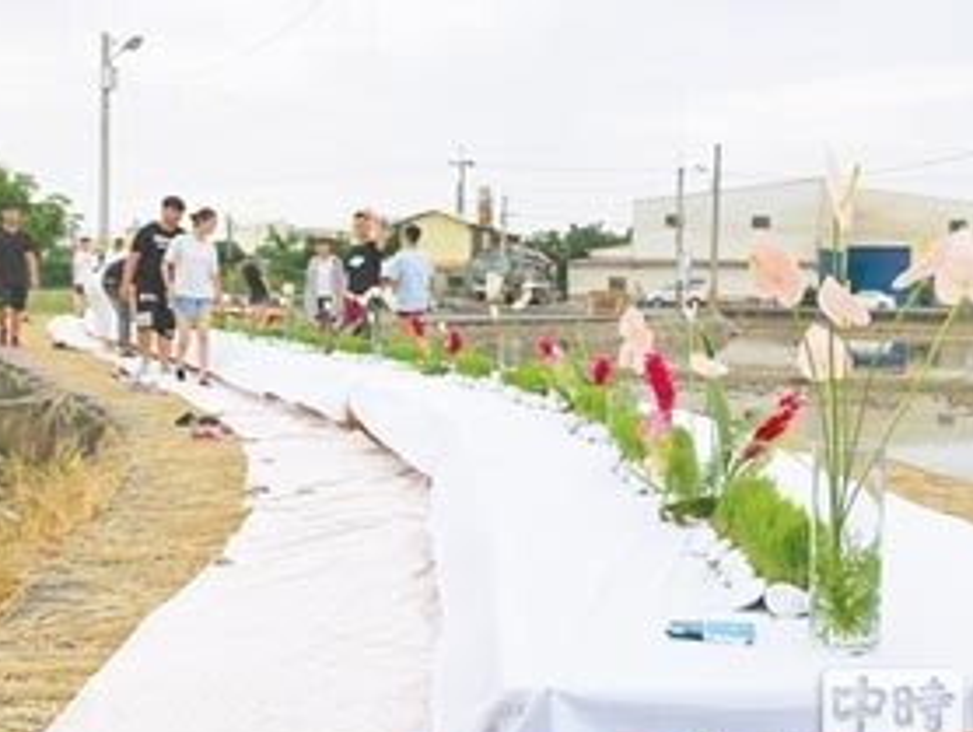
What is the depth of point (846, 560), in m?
2.34
